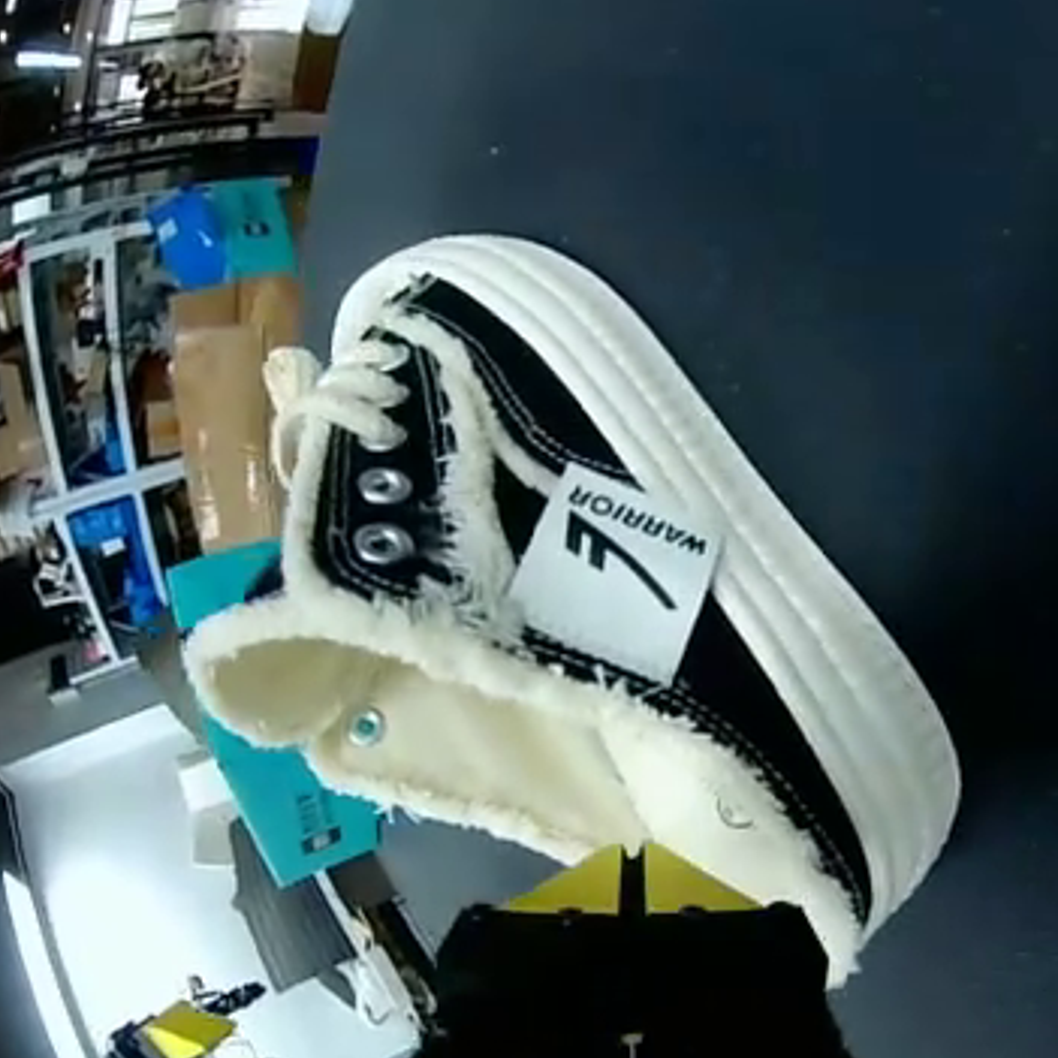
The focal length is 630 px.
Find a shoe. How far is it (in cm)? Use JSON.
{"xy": [583, 598], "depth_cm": 11.8}
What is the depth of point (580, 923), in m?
0.077
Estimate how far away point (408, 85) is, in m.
0.223
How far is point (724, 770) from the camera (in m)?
0.109
